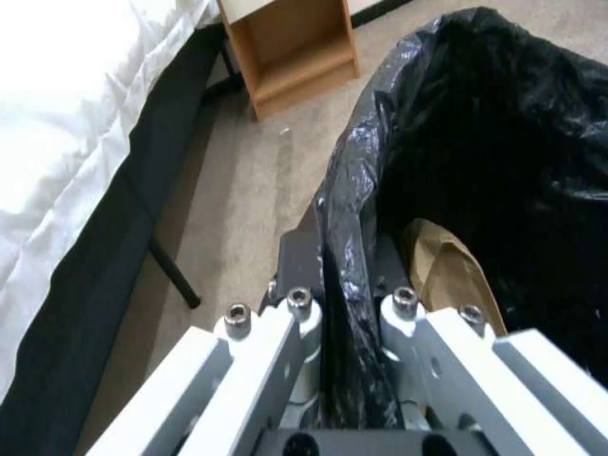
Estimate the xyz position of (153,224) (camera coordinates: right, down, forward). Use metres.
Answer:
(-0.295, -0.003, 0.612)

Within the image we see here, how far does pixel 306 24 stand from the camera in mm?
1317

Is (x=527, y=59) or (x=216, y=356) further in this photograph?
(x=527, y=59)

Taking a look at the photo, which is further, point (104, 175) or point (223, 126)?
point (223, 126)

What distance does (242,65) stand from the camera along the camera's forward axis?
42.92 inches

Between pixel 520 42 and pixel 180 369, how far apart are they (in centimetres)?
17.6

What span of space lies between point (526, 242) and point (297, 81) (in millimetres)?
1019

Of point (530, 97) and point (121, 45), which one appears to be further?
point (121, 45)

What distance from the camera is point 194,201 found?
3.381 ft

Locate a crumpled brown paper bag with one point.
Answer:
[449, 272]

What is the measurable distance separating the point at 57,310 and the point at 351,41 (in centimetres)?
100.3

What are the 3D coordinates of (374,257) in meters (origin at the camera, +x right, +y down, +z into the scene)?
(0.025, 0.008, 0.107)

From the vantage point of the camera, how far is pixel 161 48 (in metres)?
0.69

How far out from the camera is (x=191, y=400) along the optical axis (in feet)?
0.23

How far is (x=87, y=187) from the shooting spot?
0.41 metres

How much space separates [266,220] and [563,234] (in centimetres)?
70.3

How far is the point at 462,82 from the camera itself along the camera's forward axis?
155 millimetres

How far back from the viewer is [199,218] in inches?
37.85
